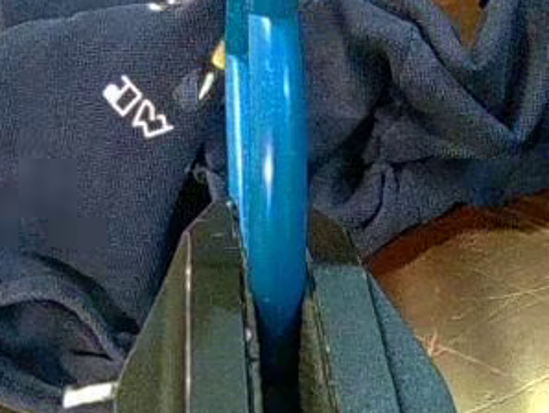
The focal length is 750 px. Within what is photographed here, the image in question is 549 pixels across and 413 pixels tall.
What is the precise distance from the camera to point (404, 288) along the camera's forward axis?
0.24 metres

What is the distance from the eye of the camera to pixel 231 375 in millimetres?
72

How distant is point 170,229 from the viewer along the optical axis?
23.9cm

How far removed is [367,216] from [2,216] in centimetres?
12.5

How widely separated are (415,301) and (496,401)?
3.7 centimetres

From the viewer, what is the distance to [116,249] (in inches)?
9.51

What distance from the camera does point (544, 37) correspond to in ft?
0.72

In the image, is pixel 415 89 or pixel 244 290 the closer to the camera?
pixel 244 290

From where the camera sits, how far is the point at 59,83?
0.25 m

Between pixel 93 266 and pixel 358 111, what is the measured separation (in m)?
0.10

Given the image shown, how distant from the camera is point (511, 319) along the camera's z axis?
22.1 centimetres

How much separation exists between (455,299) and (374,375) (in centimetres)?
16.2

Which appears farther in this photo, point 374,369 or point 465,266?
point 465,266

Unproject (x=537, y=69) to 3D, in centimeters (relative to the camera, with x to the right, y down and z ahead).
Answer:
(7.4, -4.0, 22.1)

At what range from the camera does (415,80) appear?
0.21 m

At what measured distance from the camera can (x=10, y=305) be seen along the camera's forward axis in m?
0.26

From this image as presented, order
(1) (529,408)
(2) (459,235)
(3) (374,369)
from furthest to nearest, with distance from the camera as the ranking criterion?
1. (2) (459,235)
2. (1) (529,408)
3. (3) (374,369)

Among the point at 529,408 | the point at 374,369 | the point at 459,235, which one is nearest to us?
the point at 374,369

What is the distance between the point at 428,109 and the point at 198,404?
16.1 centimetres

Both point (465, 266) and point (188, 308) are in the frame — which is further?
point (465, 266)

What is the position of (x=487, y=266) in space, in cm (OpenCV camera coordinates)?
(6.2, 1.7, 23.3)

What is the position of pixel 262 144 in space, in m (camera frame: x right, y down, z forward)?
(-0.002, -0.007, 0.083)
